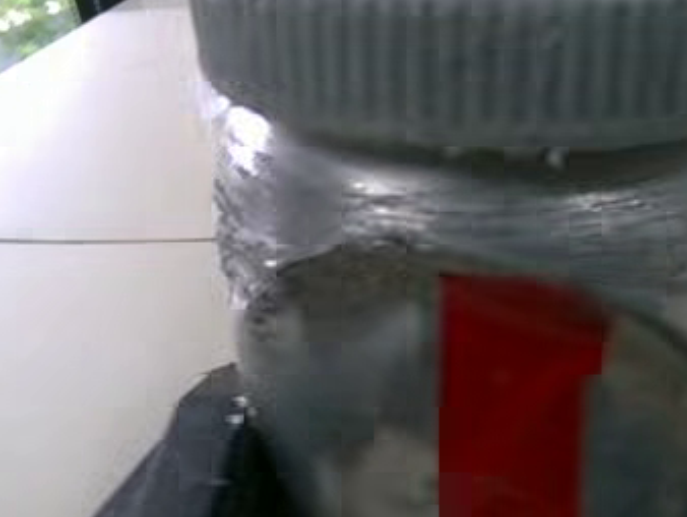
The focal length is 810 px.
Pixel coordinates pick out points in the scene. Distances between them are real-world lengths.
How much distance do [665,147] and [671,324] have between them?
1.3 cm

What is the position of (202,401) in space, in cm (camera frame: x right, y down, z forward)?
(-1.3, 1.3, 7.5)

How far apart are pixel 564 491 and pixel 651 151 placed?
1.03 inches

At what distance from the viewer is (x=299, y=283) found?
0.206ft

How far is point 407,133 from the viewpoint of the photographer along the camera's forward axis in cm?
5.7

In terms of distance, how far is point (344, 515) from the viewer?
66 mm

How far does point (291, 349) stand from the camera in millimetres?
64

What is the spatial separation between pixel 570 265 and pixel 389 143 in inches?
0.62

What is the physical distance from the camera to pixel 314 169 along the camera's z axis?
0.201 ft

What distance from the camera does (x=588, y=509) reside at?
60 mm

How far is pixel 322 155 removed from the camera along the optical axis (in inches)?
2.39

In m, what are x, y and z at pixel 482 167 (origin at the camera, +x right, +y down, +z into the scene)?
(0.010, -0.006, 0.057)

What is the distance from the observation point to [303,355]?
2.49 inches

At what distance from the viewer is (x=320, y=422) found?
64 mm

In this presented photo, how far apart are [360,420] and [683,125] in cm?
3.2

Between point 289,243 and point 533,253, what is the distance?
0.019 metres

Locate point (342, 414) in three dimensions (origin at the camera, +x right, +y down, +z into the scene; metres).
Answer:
(0.000, 0.012, 0.062)
